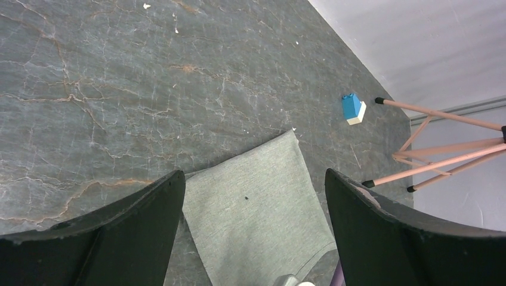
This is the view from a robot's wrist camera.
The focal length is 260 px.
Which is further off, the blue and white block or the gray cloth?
The blue and white block is more distant.
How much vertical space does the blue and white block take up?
Its top is 3.2 centimeters up.
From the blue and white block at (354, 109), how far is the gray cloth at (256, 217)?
Best guess: 37.9 centimeters.
